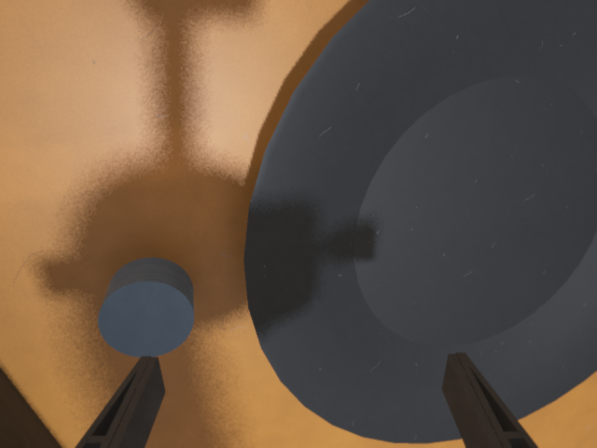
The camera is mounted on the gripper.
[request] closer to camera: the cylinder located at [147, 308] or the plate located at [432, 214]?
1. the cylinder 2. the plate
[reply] 1
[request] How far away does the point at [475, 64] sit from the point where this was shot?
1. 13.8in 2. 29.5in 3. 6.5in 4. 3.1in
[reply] 3
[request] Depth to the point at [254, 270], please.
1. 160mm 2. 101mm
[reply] 1
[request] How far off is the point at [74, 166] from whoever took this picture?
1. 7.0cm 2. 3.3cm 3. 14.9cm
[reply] 3
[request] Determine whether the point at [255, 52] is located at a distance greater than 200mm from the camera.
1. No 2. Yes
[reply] 1
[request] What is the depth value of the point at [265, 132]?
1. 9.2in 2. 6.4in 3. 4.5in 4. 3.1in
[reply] 2
